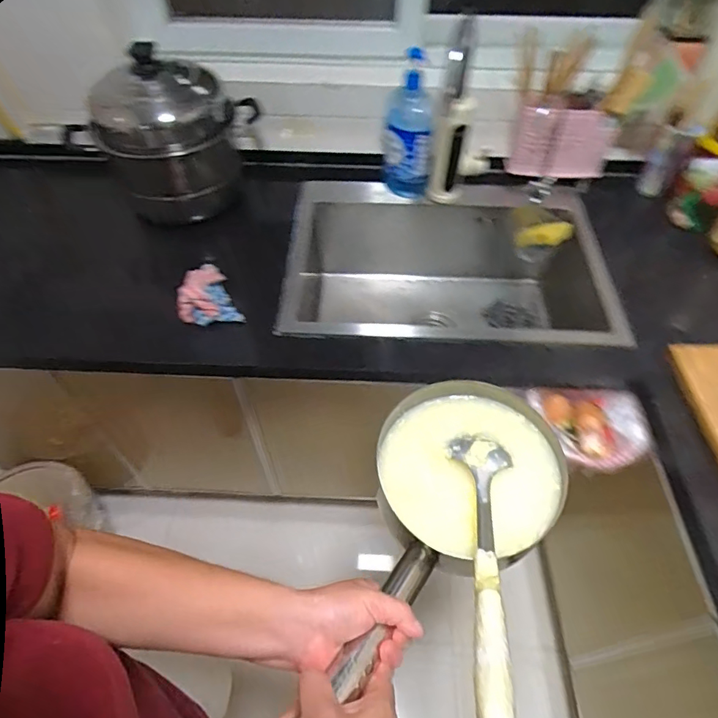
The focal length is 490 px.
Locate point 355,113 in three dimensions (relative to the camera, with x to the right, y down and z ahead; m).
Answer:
(-0.008, -0.503, 0.994)

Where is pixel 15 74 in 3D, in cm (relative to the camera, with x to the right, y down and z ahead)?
(-71.6, -59.4, 101.2)

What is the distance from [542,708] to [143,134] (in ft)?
5.06

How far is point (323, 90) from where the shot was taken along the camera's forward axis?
98.6 centimetres

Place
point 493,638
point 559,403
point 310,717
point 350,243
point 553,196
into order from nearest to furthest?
point 310,717 → point 493,638 → point 559,403 → point 553,196 → point 350,243

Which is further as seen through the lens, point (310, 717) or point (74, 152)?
point (74, 152)

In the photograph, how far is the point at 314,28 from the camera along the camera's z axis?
3.154 feet

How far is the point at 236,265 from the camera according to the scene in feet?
3.56

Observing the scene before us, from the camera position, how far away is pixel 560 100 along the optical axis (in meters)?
0.87

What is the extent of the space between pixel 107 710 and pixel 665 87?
1129 millimetres

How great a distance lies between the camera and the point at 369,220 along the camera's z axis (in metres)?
1.04

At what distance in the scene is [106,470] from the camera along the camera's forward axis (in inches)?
46.55

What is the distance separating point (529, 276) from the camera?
3.603 feet

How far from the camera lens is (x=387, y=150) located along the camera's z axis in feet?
3.29

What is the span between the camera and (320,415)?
1.13m

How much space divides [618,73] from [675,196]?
0.854 ft

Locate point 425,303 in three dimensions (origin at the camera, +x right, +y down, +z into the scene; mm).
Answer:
(152, -125, 1100)

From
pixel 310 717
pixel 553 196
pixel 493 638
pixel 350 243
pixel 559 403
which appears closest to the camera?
pixel 310 717

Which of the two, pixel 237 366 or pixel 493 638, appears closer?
pixel 493 638

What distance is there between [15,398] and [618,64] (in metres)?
1.39

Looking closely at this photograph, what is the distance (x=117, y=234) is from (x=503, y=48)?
3.186ft

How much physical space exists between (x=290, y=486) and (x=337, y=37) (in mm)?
1002

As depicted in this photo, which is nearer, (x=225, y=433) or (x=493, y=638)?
(x=493, y=638)
